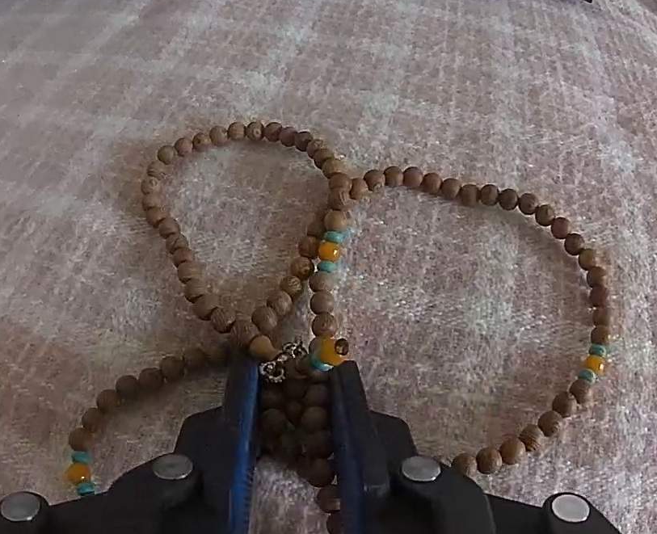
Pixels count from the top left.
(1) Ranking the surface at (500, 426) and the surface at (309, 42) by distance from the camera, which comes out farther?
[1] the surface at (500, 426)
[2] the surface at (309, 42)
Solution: 2
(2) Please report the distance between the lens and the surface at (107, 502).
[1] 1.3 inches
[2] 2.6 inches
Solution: 2
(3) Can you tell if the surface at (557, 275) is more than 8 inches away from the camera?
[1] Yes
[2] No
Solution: 2
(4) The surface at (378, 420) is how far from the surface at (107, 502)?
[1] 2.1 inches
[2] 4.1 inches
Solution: 1
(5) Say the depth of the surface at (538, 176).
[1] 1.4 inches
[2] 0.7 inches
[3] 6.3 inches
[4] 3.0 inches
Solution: 3
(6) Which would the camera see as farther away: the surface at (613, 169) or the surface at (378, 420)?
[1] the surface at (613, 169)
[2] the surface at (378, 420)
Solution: 1
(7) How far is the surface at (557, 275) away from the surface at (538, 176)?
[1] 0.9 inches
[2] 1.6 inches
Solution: 2
